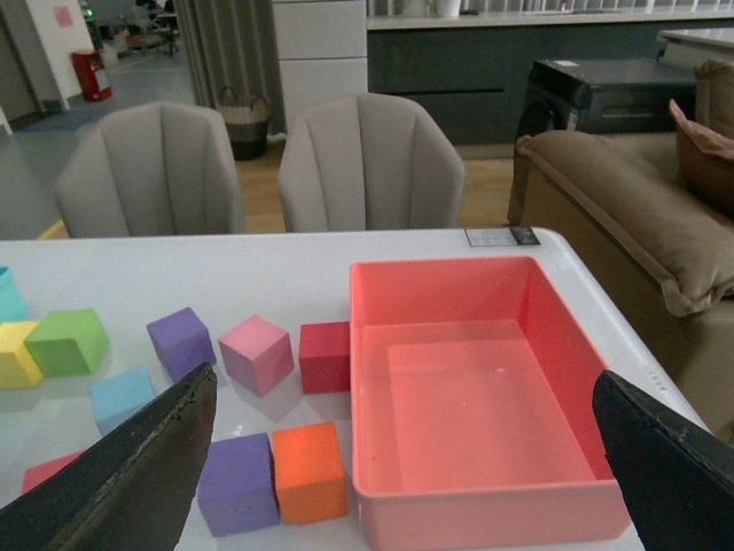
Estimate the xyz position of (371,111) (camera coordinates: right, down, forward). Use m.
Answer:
(0.008, -0.395, 1.066)

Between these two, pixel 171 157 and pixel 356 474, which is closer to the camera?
pixel 356 474

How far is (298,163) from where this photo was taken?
1013 millimetres

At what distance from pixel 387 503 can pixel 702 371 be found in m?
0.942

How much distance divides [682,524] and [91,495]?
0.303ft

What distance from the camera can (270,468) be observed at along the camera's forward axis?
0.400 meters

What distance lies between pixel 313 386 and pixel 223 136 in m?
0.798

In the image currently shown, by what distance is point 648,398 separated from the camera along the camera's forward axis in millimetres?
88

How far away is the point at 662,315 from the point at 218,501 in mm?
985

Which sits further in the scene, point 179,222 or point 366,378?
point 179,222

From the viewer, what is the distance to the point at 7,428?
1.697 feet

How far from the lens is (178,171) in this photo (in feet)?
3.787

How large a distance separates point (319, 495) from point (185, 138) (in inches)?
39.04

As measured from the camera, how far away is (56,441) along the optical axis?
0.502m

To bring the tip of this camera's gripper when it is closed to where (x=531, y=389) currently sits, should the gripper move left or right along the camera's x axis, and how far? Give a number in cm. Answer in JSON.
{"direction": "right", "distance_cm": 18.9}

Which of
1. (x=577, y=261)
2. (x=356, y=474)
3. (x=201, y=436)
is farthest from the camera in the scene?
(x=577, y=261)

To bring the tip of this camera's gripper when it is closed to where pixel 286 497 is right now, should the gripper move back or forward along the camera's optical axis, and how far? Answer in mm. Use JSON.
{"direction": "forward", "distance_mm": 289}

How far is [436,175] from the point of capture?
1.073 m

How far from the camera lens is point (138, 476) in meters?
0.071

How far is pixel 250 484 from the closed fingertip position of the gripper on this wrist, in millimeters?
339

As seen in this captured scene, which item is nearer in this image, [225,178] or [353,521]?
[353,521]

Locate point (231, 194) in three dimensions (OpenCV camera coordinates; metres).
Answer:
(-0.330, -0.209, 1.104)

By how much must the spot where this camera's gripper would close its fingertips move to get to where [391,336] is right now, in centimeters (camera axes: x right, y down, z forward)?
(2.6, 5.5, 53.2)

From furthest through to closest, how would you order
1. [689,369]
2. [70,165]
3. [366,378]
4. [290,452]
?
[70,165] → [689,369] → [366,378] → [290,452]

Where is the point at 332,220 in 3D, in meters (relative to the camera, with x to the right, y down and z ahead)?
(-0.087, -0.147, 1.123)

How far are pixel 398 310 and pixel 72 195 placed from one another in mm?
932

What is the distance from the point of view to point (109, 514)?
0.065m
